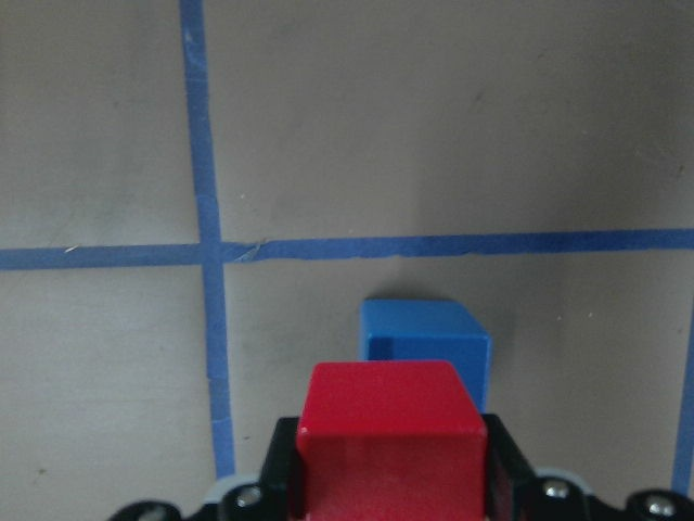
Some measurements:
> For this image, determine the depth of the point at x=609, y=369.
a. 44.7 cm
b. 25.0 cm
b
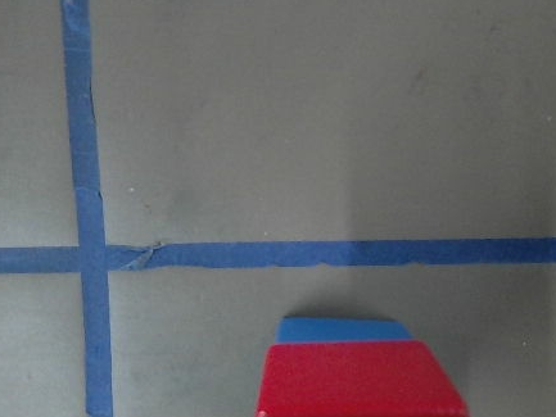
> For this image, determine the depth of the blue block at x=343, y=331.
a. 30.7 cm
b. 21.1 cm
b
